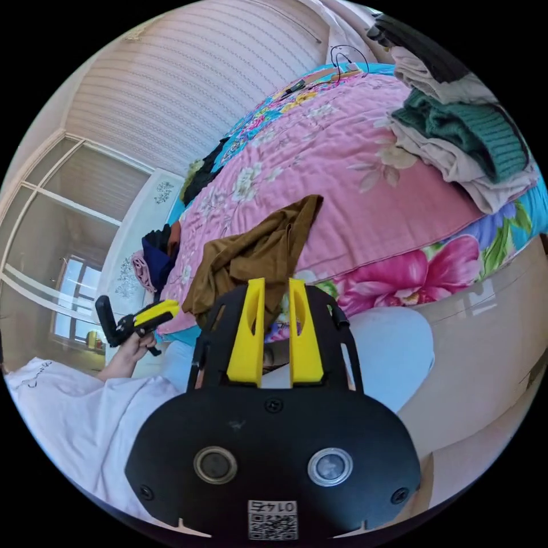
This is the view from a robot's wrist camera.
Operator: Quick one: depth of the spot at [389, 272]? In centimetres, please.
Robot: around 15.9 centimetres
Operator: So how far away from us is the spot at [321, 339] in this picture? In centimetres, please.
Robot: around 7.2 centimetres
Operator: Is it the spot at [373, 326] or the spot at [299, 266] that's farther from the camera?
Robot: the spot at [299, 266]
